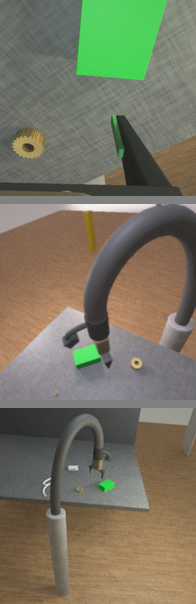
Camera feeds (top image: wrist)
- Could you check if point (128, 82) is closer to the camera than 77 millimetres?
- No.
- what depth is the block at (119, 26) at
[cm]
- Roughly 11.9 centimetres.
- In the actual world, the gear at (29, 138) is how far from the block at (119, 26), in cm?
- Roughly 14.2 centimetres.
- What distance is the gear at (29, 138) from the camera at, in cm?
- Roughly 18.9 centimetres.
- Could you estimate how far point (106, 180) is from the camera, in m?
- Roughly 1.380 metres.
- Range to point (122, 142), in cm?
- Roughly 8.2 centimetres.
